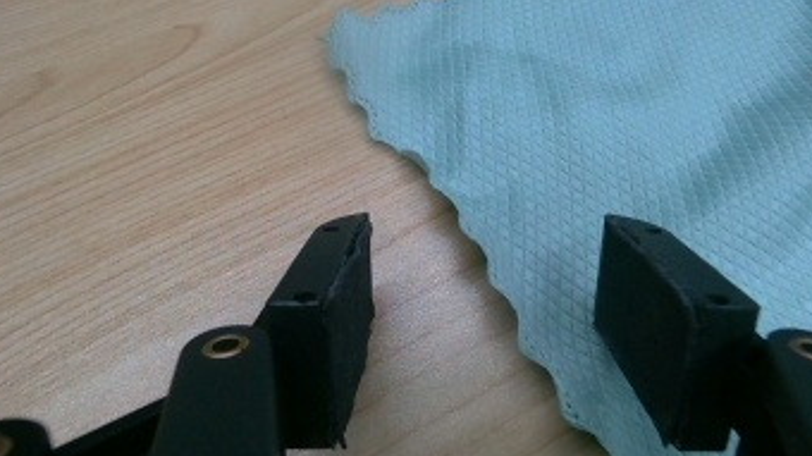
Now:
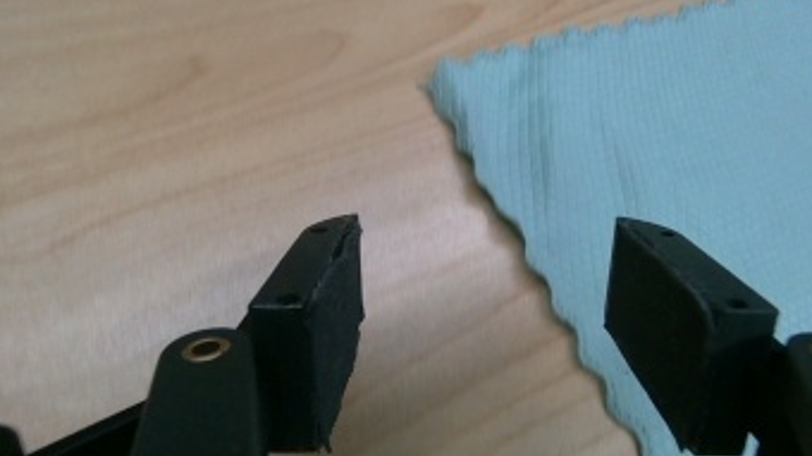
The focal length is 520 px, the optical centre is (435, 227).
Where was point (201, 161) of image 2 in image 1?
[38, 168]
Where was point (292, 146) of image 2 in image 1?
[134, 139]
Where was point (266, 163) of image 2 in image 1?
[105, 160]
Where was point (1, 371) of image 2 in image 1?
out of view
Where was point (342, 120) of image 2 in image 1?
[190, 106]
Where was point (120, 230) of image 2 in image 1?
out of view
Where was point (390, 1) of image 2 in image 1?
out of view
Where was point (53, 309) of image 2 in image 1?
out of view
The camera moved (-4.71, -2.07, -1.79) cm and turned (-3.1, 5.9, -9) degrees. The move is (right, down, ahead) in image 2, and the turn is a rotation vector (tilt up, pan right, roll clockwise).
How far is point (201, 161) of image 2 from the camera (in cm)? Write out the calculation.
Same point in image 1: (38, 168)
Lens distortion: small
With the camera's turn undone = (38, 168) rotated by (3.1, -5.9, 9) degrees = (-41, 60)
Parallax in x = -41 - 201 = -242 px
Pixels from centre = -41 - 435 = -476 px
Depth = (focal length × move right - pixels from centre × move ahead) / parallax = (520 × (-4.71) - (-476) × (-1.79)) / (-242) = (-2449.2 - 852.04) / (-242) = -3301.24 / (-242) = 13.6 cm
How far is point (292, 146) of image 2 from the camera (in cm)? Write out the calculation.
Same point in image 1: (134, 139)
Lens distortion: small
With the camera's turn undone = (134, 139) rotated by (3.1, -5.9, 9) degrees = (75, 48)
Parallax in x = 75 - 292 = -217 px
Pixels from centre = 75 - 435 = -360 px
Depth = (focal length × move right - pixels from centre × move ahead) / parallax = (520 × (-4.71) - (-360) × (-1.79)) / (-217) = (-2449.2 - 644.4) / (-217) = -3093.6 / (-217) = 14.3 cm
